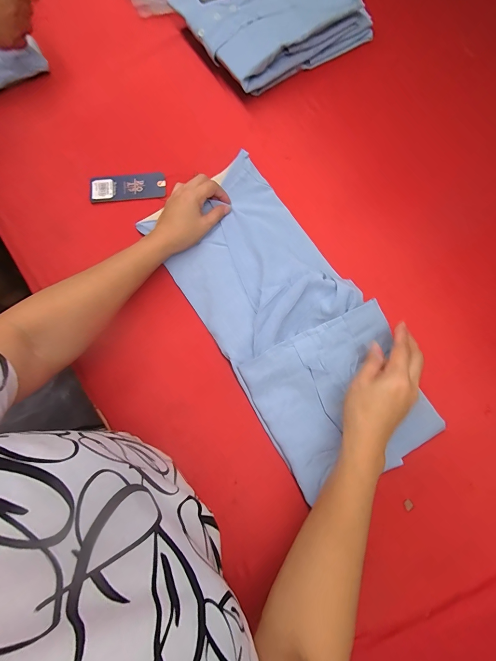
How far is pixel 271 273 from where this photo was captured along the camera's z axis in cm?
41.5

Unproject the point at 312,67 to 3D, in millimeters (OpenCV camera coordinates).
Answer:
(111, -452, 502)

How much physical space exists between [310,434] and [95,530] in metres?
0.260

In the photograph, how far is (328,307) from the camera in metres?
0.386

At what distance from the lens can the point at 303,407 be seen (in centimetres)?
38.7

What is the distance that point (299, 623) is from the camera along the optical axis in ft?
0.869

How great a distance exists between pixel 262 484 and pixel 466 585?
0.899ft

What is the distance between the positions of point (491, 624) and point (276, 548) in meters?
0.266

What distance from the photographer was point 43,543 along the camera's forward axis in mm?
177

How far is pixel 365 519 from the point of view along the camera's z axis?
0.285 metres

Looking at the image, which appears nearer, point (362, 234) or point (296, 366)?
point (296, 366)

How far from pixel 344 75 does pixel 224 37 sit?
0.697 ft

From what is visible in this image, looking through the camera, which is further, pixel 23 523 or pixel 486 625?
pixel 486 625

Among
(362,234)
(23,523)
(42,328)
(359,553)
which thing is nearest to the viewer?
(23,523)

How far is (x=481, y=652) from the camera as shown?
0.342 metres

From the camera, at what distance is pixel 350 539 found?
0.921 feet

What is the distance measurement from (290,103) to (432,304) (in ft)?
1.369

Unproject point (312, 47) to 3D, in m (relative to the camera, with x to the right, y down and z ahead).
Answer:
(0.108, -0.470, 0.484)

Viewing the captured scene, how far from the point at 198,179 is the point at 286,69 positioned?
264 millimetres

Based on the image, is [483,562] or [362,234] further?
[362,234]

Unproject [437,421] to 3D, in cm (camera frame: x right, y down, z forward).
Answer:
(25.4, 12.2, 39.0)

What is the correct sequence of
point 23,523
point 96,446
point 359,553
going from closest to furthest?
point 23,523 < point 96,446 < point 359,553

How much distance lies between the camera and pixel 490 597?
1.176ft
